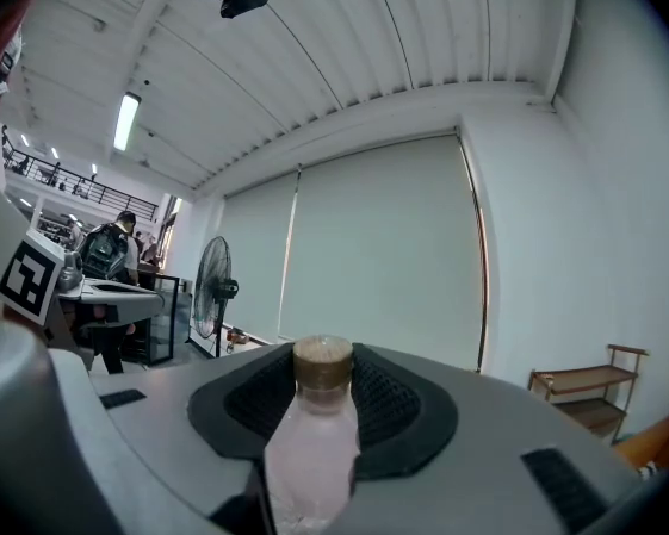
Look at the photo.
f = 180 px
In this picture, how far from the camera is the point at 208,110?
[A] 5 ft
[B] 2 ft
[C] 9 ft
[A] 5 ft

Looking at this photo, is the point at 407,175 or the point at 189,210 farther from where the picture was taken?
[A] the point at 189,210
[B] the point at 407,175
[A] the point at 189,210

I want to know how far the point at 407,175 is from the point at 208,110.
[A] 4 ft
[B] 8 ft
[B] 8 ft

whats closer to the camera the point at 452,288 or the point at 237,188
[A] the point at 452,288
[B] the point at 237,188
[A] the point at 452,288

